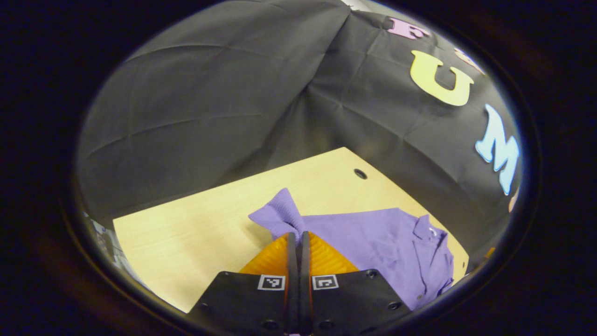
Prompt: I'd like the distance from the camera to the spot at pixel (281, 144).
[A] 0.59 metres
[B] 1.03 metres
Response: [B] 1.03 metres

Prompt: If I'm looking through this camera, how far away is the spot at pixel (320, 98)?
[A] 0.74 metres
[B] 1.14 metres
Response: [A] 0.74 metres

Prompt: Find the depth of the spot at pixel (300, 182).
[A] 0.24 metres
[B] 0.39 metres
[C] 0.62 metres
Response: [B] 0.39 metres

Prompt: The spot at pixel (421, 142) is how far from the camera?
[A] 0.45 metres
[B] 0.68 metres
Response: [A] 0.45 metres

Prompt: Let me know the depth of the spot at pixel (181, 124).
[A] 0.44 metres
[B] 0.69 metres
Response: [A] 0.44 metres

